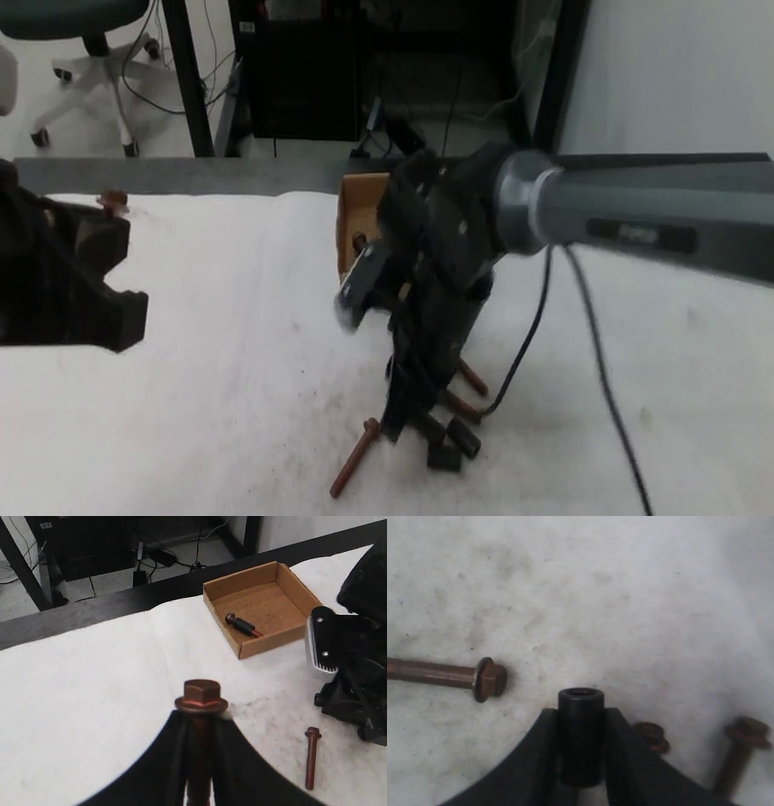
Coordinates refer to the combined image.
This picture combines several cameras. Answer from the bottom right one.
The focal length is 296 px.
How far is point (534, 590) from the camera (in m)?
0.136
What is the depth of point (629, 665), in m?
0.141
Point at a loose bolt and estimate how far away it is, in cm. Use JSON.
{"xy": [448, 675], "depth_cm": 13.2}
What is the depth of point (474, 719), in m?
0.144
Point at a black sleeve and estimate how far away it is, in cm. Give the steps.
Location: (580, 736)
Edge pixels: (581, 687), (581, 787)
Apparent size = 787 − 687 = 100 px
Physical size ≈ 3.6 cm
Depth = focal length × physical size ÷ apparent size = 296 × 3.6 ÷ 100 = 10.7 cm
